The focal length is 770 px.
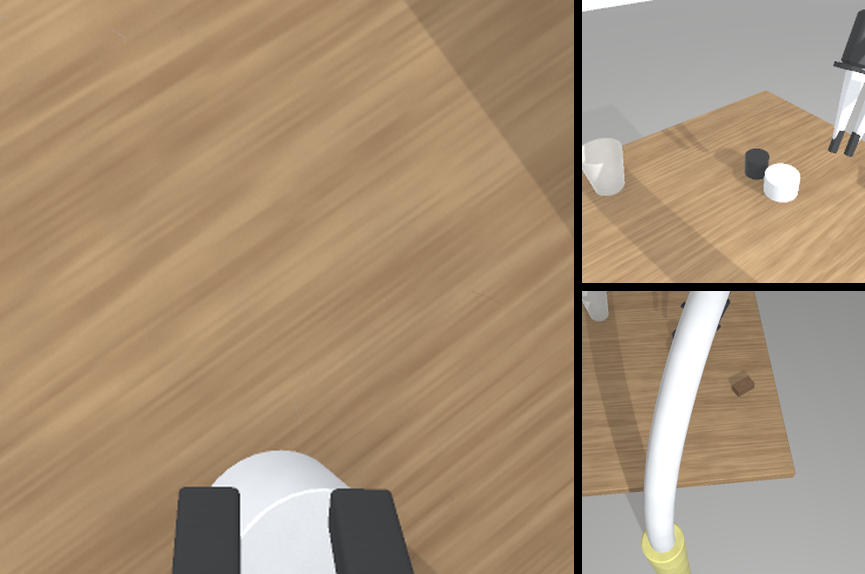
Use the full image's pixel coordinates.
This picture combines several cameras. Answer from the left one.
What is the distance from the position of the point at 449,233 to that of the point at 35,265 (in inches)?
5.89

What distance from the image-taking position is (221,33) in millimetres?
246

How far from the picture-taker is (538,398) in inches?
12.40

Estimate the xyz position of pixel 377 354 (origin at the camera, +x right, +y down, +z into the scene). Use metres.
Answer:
(0.033, 0.025, 0.285)

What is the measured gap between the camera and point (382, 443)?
0.291 meters

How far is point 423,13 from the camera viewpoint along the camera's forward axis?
27.3cm

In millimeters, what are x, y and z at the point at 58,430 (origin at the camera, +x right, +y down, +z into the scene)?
(-74, 47, 244)

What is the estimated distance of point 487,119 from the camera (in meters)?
0.288

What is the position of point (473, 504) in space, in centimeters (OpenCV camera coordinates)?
(7.3, 8.6, 31.0)

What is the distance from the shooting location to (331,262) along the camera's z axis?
0.894ft

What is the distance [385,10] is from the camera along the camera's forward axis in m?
0.267

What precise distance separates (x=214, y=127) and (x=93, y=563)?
0.152 metres

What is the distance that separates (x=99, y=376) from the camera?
247mm

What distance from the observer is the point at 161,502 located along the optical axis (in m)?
0.261
